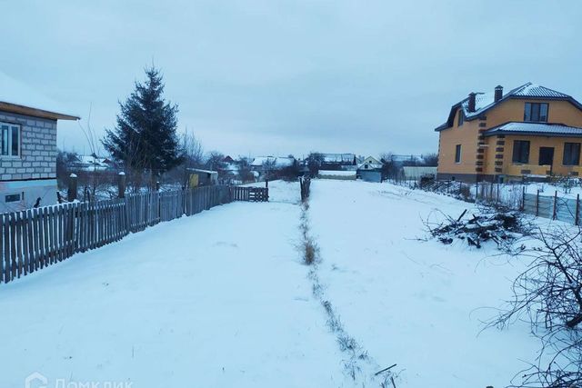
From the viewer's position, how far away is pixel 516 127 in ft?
88.5

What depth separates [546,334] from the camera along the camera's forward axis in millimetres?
4254

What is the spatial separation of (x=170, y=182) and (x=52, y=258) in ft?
69.9

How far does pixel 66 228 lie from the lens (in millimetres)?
7660

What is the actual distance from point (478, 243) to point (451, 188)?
2125cm

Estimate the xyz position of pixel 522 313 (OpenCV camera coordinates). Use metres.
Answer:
(2.91, 1.51, 4.96)

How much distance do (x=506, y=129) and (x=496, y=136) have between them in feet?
3.50

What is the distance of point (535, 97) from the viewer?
93.1ft

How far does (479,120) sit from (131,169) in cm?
2446

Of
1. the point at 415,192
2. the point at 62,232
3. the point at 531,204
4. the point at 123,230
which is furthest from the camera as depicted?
the point at 415,192

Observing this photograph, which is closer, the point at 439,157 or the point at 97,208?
the point at 97,208

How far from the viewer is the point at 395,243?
911cm

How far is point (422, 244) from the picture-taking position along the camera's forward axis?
355 inches

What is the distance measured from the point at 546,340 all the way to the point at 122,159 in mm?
24326

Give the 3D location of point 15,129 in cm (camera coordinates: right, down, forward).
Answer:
(-789, -185, 1128)

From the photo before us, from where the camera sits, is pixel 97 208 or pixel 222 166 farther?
pixel 222 166

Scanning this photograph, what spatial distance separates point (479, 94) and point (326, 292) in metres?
33.5

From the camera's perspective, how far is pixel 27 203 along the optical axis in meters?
11.7

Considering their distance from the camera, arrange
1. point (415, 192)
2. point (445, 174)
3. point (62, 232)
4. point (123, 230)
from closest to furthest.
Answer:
point (62, 232)
point (123, 230)
point (415, 192)
point (445, 174)

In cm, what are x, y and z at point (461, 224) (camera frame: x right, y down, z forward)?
(397, 72, 919)

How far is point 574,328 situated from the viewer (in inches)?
159

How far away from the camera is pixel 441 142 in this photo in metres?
38.7

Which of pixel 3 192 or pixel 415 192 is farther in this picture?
pixel 415 192
